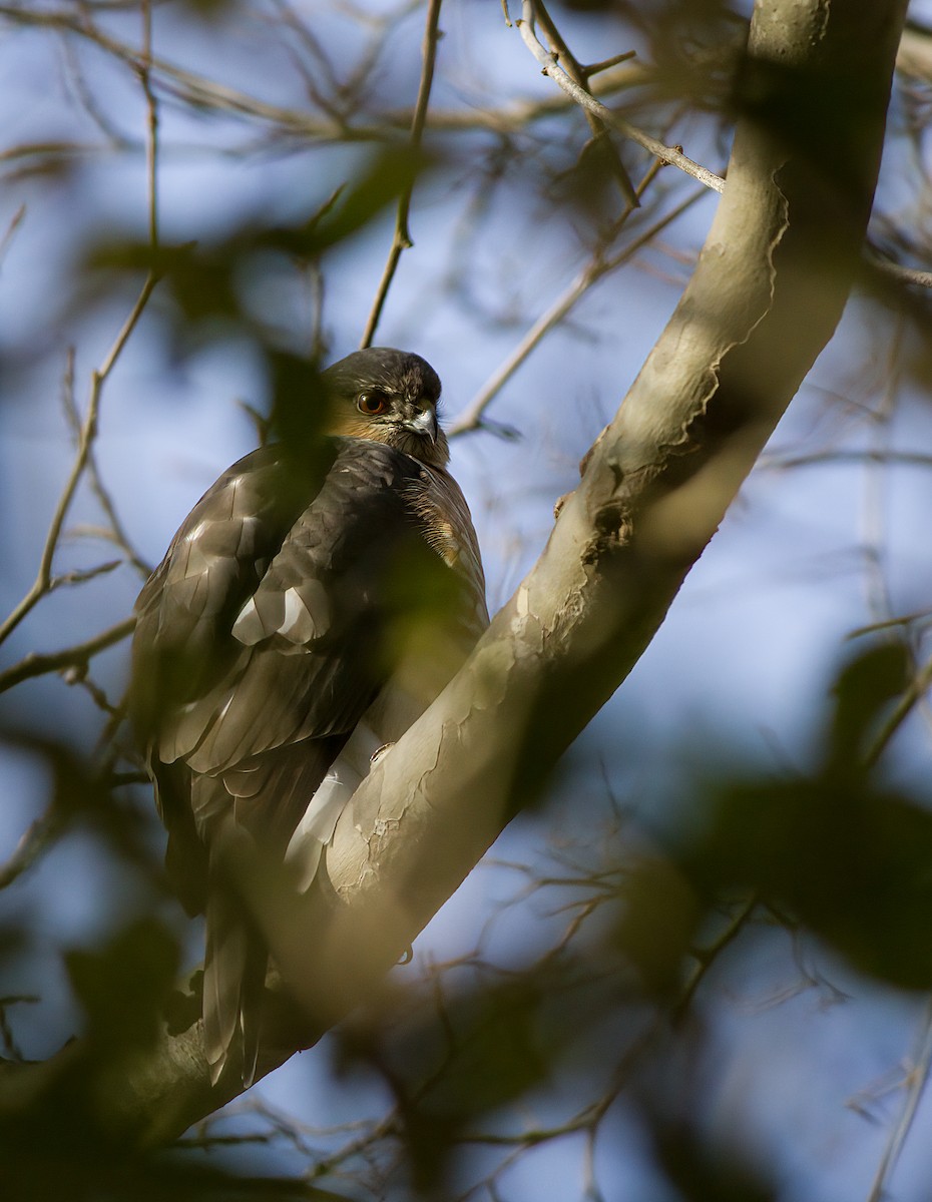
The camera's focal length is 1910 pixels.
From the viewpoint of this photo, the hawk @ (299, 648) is 730 millimeters away.
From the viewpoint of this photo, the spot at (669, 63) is 398 millimeters away.
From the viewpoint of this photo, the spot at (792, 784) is 370 millimeters away.
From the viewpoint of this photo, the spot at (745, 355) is 480 millimeters away.
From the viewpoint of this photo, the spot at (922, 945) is 361 millimeters away.
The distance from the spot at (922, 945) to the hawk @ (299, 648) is 401 millimeters.
